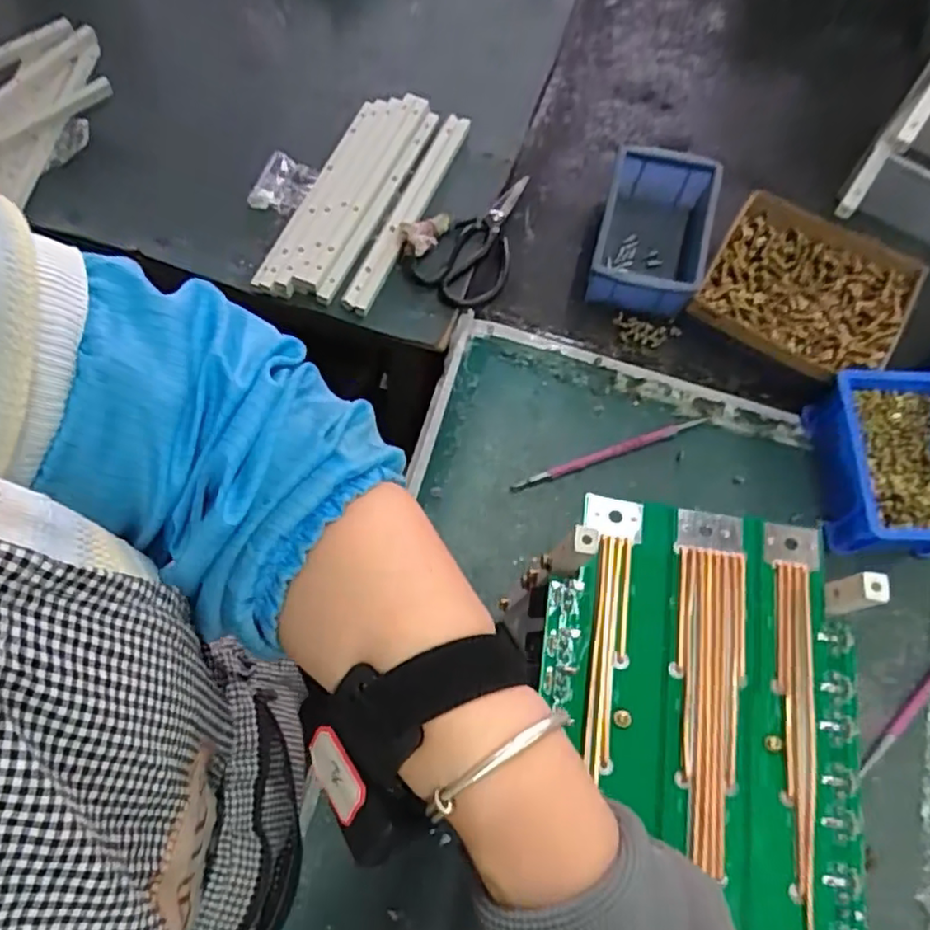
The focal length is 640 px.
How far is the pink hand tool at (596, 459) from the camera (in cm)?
56.1
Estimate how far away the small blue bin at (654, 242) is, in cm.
59.6
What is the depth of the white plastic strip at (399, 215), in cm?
62.1
